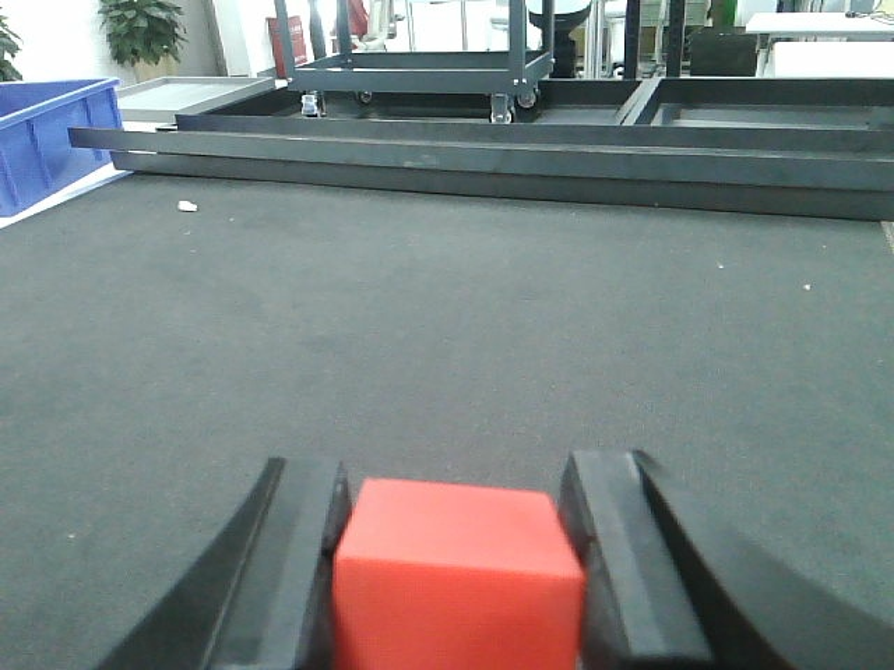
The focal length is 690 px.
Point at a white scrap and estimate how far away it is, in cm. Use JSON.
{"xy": [186, 208], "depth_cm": 109.3}
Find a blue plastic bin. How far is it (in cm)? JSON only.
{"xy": [50, 140], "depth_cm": 124.7}
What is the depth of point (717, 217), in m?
0.911
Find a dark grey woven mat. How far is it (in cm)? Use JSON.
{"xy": [461, 323], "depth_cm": 72.2}
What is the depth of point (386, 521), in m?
0.101
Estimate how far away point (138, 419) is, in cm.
61.5
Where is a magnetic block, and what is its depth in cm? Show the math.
Position in the image: (458, 578)
Edges: (333, 574), (584, 574)
Apparent size = 584 - 333 = 251 px
Actual size ≈ 3.3 cm
Depth = focal length * actual size / apparent size = 690 * 3.3 / 251 = 9.1 cm
